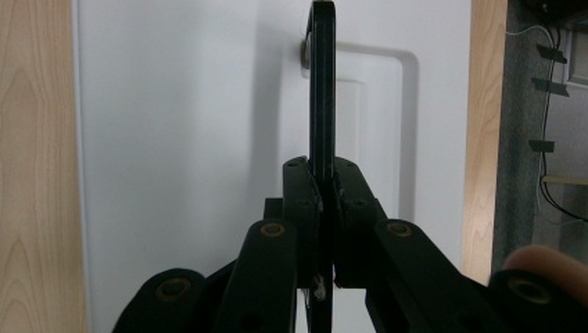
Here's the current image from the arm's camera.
> Of the two, pixel <375, 282> and pixel <578, 206>, which is closest to the camera?
pixel <375, 282>
> Of the two, pixel <474, 39> and pixel <99, 190>, which is closest to the camera?
pixel <99, 190>
> Of the two, the black handle near <321, 89> and pixel <554, 176>, which is closest to the camera?
black handle near <321, 89>
> Of the two, pixel <480, 157> and pixel <114, 301>, which is closest to the camera?
pixel <114, 301>
